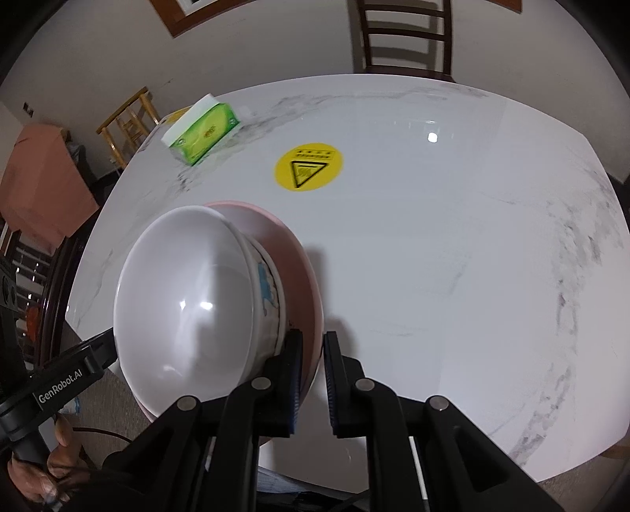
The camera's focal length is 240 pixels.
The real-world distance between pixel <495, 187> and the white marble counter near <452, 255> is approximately 137 millimetres.
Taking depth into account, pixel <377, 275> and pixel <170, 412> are 218 millimetres apart.
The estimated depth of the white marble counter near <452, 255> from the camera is 228 millimetres.
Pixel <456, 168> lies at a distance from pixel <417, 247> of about 144 millimetres.
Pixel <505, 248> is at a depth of 213 millimetres.
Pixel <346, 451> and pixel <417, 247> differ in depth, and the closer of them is pixel <346, 451>.
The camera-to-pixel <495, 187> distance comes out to 240 millimetres.
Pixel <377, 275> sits 241 millimetres from the camera.
